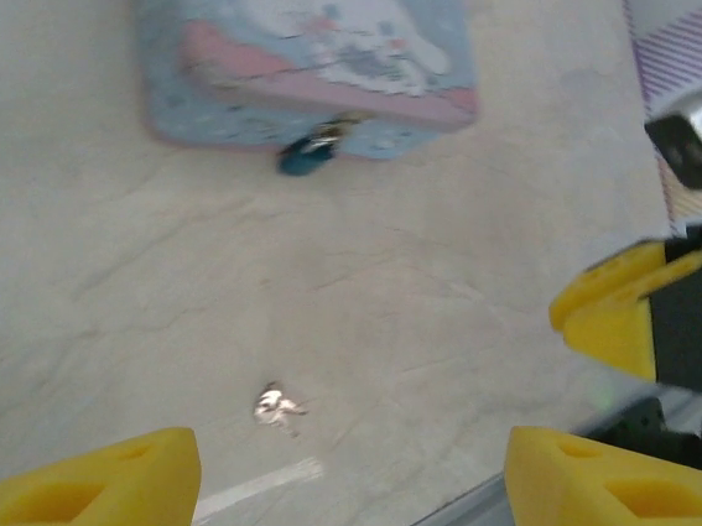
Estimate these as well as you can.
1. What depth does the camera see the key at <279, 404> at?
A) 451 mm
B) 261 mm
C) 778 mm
B
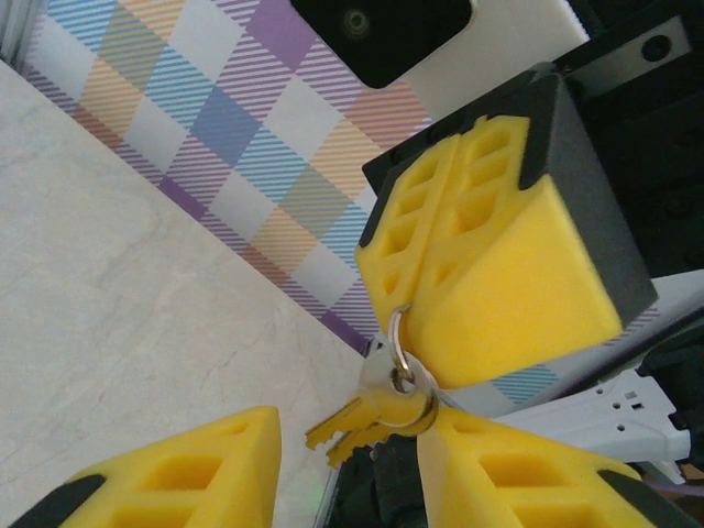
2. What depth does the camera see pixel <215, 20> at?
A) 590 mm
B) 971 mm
A
